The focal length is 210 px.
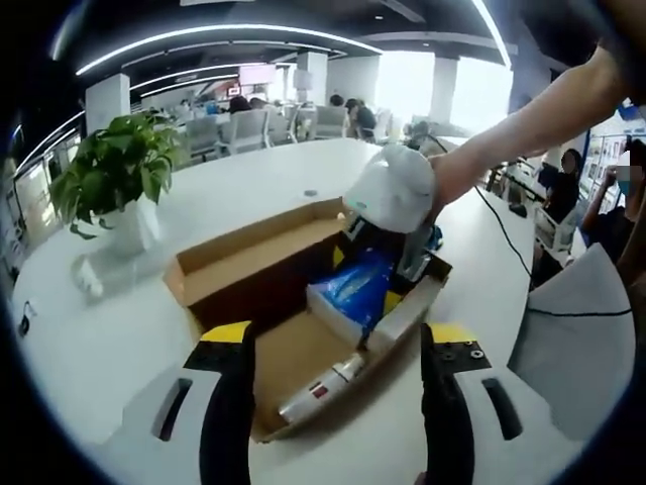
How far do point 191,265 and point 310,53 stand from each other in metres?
6.499

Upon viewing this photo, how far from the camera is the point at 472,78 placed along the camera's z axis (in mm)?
2948

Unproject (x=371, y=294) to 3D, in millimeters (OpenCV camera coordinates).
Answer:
(45, 67, 235)

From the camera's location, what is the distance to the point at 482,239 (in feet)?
1.510

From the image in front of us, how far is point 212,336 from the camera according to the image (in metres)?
0.085

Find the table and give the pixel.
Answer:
[121, 332]

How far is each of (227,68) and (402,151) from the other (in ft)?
22.253

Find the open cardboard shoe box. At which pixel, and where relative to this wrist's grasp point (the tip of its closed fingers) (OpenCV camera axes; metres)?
(217, 268), offset (-0.187, 0.004, 0.191)

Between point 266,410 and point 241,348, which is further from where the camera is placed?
point 266,410

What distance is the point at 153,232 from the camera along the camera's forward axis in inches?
14.81

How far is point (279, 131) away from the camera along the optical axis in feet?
7.952

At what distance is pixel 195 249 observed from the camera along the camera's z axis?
1.003ft

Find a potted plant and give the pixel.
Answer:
[116,182]

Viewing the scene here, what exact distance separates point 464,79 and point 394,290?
5.388m

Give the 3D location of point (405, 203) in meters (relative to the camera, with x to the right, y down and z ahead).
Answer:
(0.059, -0.026, 0.165)

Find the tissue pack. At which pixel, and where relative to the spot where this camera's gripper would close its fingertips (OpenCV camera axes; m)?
(353, 288), offset (0.027, 0.009, 0.112)

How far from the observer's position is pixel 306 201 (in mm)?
551

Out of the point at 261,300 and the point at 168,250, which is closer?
the point at 261,300

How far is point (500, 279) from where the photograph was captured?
1.145ft

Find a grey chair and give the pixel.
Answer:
[575, 332]

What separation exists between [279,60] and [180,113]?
3267 mm

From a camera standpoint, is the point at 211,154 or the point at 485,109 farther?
the point at 485,109
